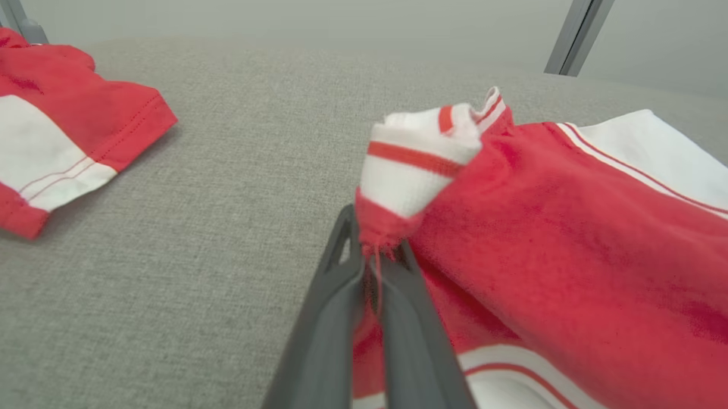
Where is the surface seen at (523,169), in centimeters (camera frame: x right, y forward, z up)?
(8.2, 18.5, 1.8)

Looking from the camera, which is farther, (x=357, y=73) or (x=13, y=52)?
(x=357, y=73)

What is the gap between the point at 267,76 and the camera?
0.983 ft

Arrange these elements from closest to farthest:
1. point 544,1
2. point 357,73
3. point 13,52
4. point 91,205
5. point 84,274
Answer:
point 84,274, point 91,205, point 13,52, point 357,73, point 544,1

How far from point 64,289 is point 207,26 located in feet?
2.047

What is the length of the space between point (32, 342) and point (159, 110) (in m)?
0.134

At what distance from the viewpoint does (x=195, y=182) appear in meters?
0.200

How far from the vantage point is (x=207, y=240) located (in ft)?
0.571

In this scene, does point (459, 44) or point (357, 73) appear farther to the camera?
point (459, 44)

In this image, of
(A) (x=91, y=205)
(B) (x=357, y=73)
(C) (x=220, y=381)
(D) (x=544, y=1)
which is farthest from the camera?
(D) (x=544, y=1)

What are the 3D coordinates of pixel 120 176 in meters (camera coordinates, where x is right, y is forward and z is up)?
(-0.132, 0.202, 0.015)

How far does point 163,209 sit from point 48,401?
8.9cm

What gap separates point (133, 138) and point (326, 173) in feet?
0.363

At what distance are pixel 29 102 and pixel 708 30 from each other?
857mm

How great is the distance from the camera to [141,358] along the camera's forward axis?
0.452ft

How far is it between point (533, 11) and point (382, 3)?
24.4 cm

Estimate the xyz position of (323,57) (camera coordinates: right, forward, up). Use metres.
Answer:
(-0.039, 0.349, 0.141)

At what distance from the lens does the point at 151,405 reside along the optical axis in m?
0.128

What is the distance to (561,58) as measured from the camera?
0.619 meters

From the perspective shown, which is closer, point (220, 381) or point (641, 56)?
point (220, 381)

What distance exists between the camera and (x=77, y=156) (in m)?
0.191

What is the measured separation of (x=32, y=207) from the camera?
16.2cm

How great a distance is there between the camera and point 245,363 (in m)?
0.138
